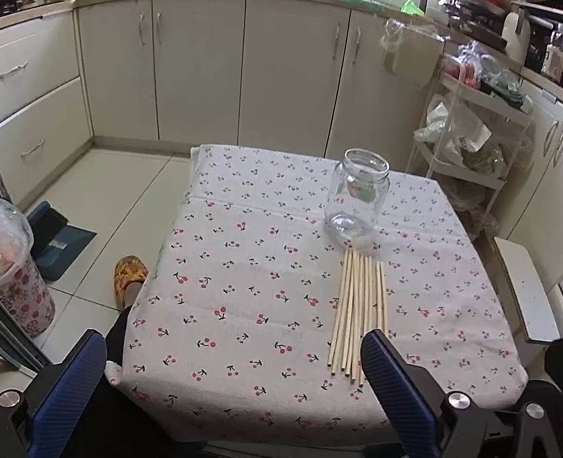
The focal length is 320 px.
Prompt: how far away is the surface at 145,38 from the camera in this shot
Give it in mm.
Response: roughly 1027 mm

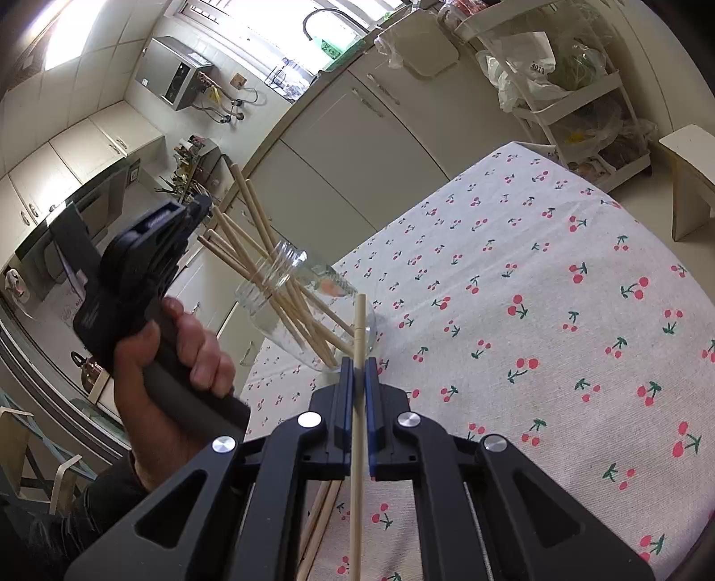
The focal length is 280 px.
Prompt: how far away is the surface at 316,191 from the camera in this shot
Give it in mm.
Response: roughly 1041 mm

